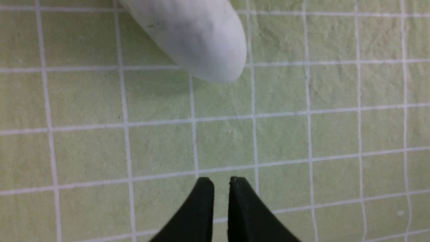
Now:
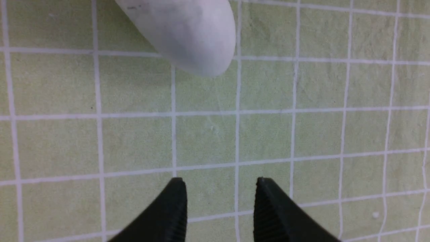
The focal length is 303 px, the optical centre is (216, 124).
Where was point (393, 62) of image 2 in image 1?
[403, 60]
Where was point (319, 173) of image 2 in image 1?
[339, 173]
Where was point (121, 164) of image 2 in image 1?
[147, 169]
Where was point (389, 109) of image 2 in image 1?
[404, 106]
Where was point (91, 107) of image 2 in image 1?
[118, 117]
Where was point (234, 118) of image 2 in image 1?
[250, 121]
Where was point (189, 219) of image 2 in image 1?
[214, 220]
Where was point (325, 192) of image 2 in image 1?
[346, 191]
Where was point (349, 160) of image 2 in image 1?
[368, 159]
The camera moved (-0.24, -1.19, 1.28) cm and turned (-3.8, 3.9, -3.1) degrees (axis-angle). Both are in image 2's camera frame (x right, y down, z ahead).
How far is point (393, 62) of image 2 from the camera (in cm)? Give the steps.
Same point in image 1: (403, 60)
Lens distortion: small
Without the rotation = (403, 60) rotated by (3.8, -3.9, 3.1) degrees = (382, 51)
Disparity in x = 382 - 393 = -11 px
Pixels from centre = 382 - 216 = 166 px
Depth = (focal length × move right - pixels from centre × move ahead) / disparity = (303 × (-0.24) - 166 × 1.28) / (-11) = (-72.72 - 212.48) / (-11) = -285.2 / (-11) = 25.9 cm
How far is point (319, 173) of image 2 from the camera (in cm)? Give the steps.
Same point in image 1: (339, 173)
Lens distortion: small
Without the rotation = (339, 173) rotated by (3.8, -3.9, 3.1) degrees = (312, 157)
Disparity in y = 157 - 173 = -16 px
Pixels from centre = 157 - 124 = 33 px
Depth = (focal length × move down - pixels from centre × move ahead) / disparity = (303 × (-1.19) - 33 × 1.28) / (-16) = (-360.57 - 42.24) / (-16) = -402.81 / (-16) = 25.2 cm
